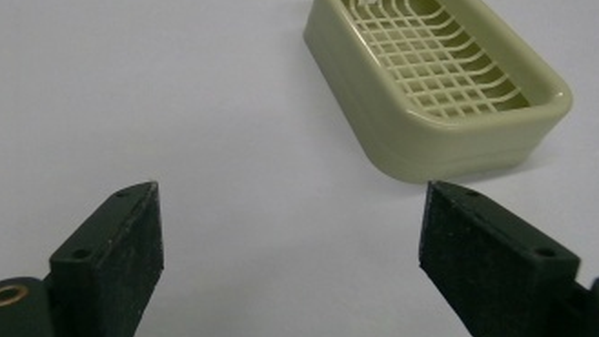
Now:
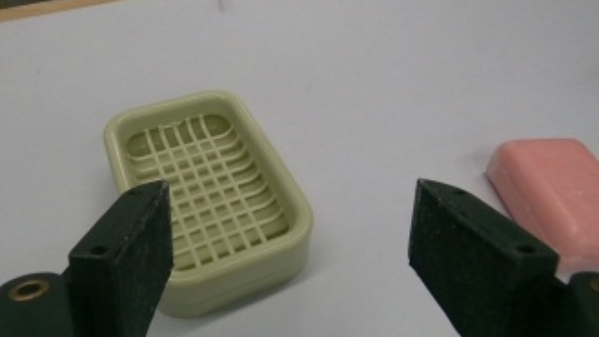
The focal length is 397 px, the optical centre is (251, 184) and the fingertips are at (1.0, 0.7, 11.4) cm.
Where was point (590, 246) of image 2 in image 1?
out of view
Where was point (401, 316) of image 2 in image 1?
out of view
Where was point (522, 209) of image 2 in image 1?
out of view
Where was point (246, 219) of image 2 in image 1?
[474, 95]
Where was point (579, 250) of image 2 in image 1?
out of view
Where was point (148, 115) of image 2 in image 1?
out of view
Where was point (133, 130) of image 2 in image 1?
out of view
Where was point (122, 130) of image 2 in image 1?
out of view
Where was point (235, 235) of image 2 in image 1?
[466, 105]
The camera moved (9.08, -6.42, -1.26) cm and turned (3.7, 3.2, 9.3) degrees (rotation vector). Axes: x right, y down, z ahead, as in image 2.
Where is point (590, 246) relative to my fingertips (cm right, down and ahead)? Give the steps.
In image 1: out of view, so can't triangulate
Depth by eye: about 19.3 cm
Right of the camera: about 16.7 cm
Down from the camera: about 3.1 cm
Offset = (right, down, depth) - fingertips = (16.7, 3.1, 19.3) - (1.0, 0.7, 11.4) = (15.7, 2.4, 7.9) cm
Between the fingers? no
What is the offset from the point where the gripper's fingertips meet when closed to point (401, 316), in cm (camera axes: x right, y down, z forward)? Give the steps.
In image 1: out of view, so can't triangulate
Depth by eye: about 19.3 cm
Right of the camera = (x - centre x) * depth / focal length = (401 - 251) * 19.3 / 397 = 7.3 cm
Down from the camera = (y - centre y) * depth / focal length = (316 - 184) * 19.3 / 397 = 6.4 cm
Offset = (right, down, depth) - fingertips = (7.3, 6.4, 19.3) - (1.0, 0.7, 11.4) = (6.3, 5.7, 7.9) cm
Between the fingers? no
